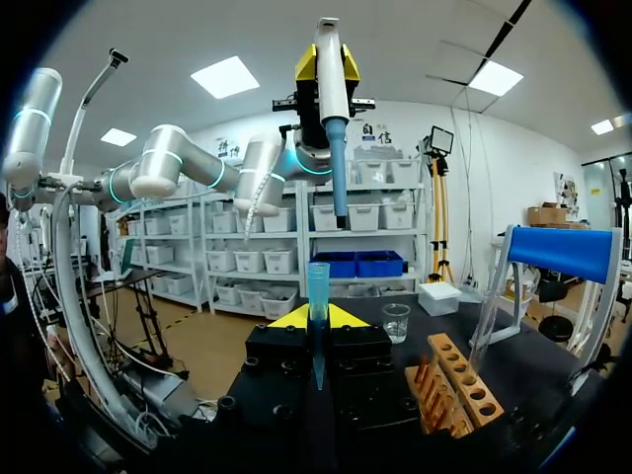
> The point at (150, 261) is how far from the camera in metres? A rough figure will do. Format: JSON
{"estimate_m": 2.3}
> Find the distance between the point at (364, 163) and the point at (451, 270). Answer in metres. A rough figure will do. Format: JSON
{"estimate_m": 1.7}
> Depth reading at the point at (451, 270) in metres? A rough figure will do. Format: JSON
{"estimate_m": 2.2}
